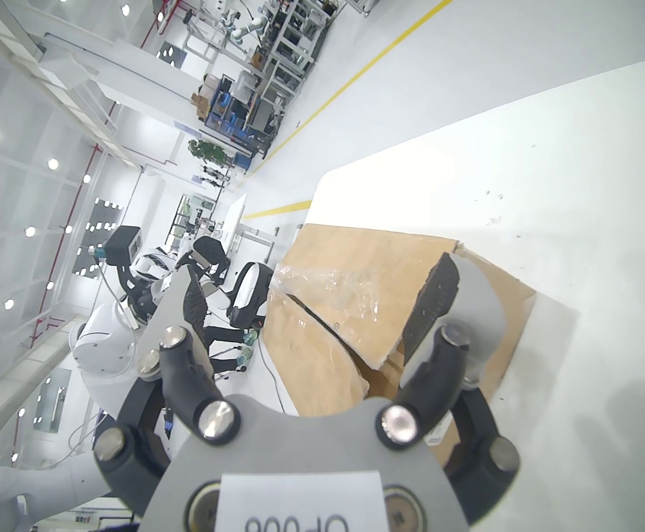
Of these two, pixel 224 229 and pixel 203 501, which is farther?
pixel 224 229

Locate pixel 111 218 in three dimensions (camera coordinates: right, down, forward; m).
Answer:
(-5.494, -1.139, 6.458)

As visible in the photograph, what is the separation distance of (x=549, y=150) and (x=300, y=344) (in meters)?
0.405

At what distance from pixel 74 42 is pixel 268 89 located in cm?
392.0

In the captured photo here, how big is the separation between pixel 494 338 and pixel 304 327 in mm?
260

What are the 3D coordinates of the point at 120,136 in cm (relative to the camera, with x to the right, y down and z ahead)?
(-511.2, -330.7, 617.5)

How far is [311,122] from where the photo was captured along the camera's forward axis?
3281 millimetres

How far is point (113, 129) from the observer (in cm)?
597.0

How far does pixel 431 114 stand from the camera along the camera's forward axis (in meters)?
1.326

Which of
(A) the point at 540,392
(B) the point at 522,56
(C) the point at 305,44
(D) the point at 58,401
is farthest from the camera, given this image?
(D) the point at 58,401

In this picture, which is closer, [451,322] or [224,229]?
[451,322]

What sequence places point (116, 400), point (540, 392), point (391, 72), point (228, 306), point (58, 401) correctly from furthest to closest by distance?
point (58, 401) → point (228, 306) → point (391, 72) → point (116, 400) → point (540, 392)

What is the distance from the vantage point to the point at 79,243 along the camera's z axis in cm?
611.0

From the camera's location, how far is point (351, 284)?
265 mm

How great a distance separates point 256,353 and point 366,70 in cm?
302.0

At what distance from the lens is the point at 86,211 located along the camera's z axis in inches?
244.21

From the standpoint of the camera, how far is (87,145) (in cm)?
624.1

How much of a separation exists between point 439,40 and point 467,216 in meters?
1.845

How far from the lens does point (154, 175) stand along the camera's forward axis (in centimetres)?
675.0

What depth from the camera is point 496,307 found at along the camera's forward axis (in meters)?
0.078

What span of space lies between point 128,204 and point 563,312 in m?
8.461

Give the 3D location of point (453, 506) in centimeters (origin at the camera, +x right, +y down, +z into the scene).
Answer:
(2.8, 4.9, 4.3)
